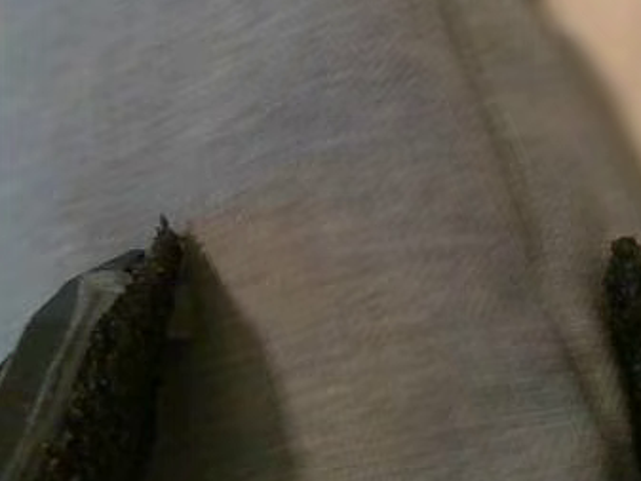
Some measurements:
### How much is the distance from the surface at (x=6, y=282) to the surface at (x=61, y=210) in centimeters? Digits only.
1.7

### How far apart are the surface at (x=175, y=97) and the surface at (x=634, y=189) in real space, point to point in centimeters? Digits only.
7.2

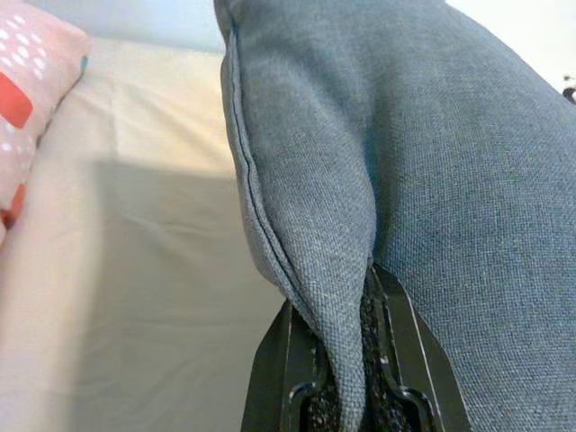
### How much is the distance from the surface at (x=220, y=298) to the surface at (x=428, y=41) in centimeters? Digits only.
26.9

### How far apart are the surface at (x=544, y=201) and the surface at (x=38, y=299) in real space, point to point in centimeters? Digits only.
35.4

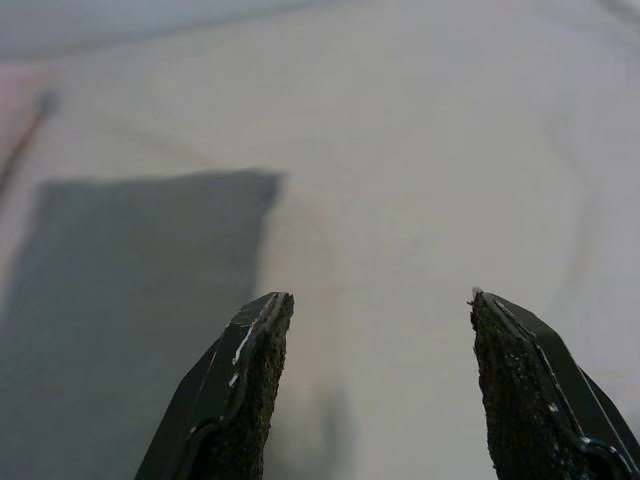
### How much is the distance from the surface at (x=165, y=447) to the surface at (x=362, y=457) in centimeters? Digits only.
30.7

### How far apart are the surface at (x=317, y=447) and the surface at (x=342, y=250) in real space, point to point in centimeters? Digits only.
19.3

